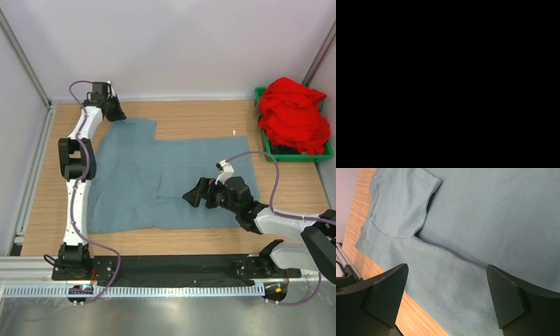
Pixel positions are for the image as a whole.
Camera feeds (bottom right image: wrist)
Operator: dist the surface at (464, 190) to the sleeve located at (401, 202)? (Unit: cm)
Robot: About 17.2 centimeters apart.
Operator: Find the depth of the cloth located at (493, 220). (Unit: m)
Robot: 0.176 meters or so.
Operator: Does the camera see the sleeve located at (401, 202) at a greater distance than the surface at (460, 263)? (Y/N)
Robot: Y
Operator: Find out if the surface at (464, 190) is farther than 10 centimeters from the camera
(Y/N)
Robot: Y
